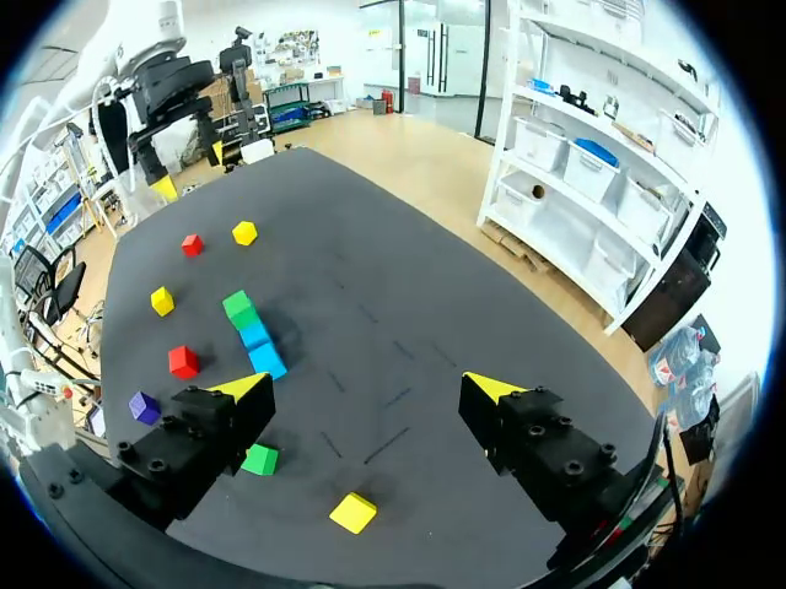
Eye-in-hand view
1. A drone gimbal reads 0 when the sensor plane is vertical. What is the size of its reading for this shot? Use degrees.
52
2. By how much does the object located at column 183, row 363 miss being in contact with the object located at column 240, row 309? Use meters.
0.08
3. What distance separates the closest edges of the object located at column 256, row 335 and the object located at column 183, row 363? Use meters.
0.08
